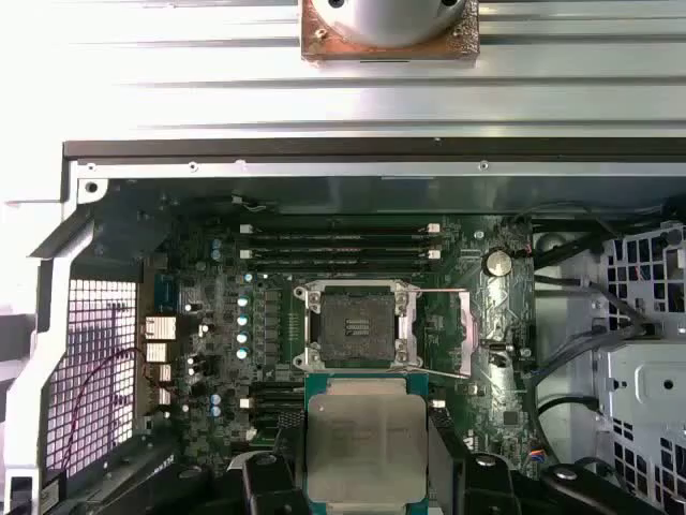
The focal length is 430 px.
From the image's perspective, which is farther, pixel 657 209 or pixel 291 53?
pixel 291 53

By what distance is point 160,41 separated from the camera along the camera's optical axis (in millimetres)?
381

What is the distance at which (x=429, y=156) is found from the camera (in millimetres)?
198

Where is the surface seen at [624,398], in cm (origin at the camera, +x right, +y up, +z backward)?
(17.2, -8.3, -25.5)

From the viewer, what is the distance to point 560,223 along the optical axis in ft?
1.177

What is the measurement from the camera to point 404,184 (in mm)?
256

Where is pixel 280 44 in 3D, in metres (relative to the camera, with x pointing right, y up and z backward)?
(-0.054, 0.195, -0.379)

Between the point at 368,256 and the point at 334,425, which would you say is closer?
the point at 334,425

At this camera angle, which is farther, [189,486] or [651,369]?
[651,369]

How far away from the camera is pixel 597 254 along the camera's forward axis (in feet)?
1.175

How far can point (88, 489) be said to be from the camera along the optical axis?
245 mm

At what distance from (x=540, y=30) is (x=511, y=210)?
0.177m

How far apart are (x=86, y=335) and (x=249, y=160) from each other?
152 millimetres

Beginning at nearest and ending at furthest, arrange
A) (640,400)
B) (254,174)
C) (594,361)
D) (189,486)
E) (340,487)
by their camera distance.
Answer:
(189,486), (340,487), (254,174), (640,400), (594,361)

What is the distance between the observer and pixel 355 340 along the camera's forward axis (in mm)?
339

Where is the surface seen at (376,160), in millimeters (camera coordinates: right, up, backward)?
(17, 47, -199)

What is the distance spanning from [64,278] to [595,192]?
1.040 ft

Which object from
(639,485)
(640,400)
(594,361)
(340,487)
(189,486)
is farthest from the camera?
(594,361)

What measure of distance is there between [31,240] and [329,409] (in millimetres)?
169

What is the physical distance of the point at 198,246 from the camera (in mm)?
350

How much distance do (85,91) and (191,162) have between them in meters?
0.262

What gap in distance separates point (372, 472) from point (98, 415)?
7.88 inches

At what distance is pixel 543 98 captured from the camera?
0.370m
